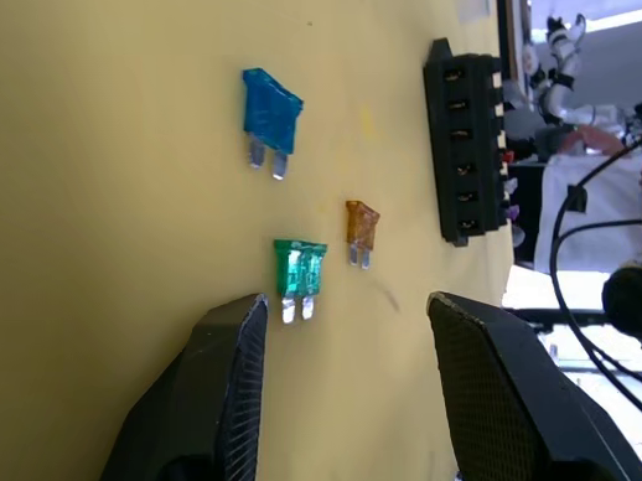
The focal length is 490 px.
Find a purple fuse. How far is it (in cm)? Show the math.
Location: (274, 108)
Edges: (272, 78), (275, 177)
Span in pixels = √((275 - 272)² + (177 - 78)²) = 99 px
True span ≈ 2.2 cm
Depth = focal length · true span / span in pixels = 490 · 2.2 / 99 = 10.9 cm
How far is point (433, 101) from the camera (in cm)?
24.5
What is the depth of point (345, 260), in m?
0.146
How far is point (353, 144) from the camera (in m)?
0.156
